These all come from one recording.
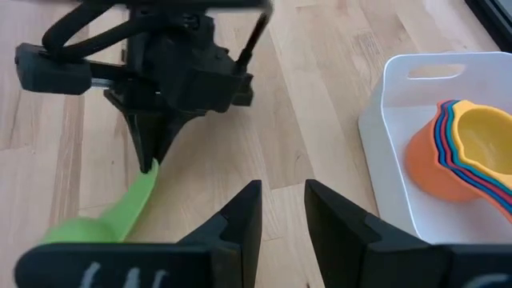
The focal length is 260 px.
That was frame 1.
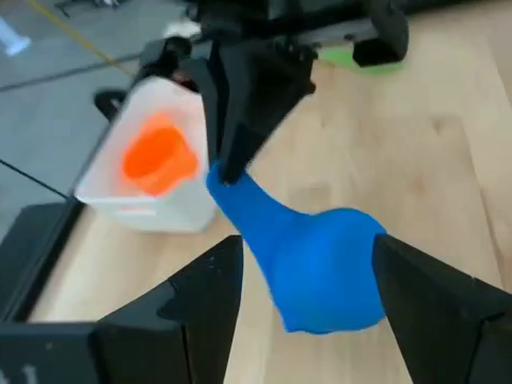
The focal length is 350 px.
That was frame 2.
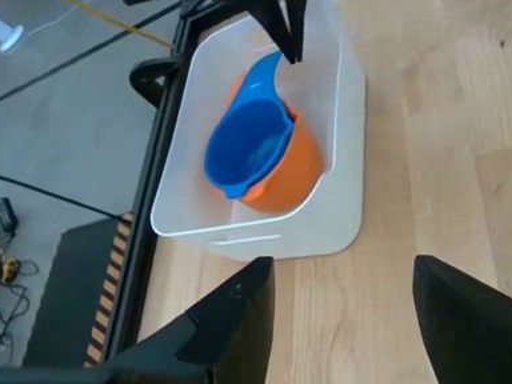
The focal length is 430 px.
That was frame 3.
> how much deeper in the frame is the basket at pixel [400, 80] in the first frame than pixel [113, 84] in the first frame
approx. 72 millimetres
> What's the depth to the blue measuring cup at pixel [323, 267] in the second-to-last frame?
approx. 192 millimetres
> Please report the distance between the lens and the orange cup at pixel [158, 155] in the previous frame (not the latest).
approx. 444 millimetres
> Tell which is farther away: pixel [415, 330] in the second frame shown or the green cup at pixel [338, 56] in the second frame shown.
the green cup at pixel [338, 56] in the second frame shown
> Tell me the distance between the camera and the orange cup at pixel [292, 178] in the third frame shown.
approx. 317 millimetres
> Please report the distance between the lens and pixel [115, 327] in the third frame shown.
approx. 387 millimetres
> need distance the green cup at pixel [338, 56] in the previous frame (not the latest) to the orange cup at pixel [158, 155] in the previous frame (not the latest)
approx. 283 millimetres
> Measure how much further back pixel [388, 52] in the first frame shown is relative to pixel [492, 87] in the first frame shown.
approx. 82 millimetres
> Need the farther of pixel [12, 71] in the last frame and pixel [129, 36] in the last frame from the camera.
pixel [12, 71] in the last frame
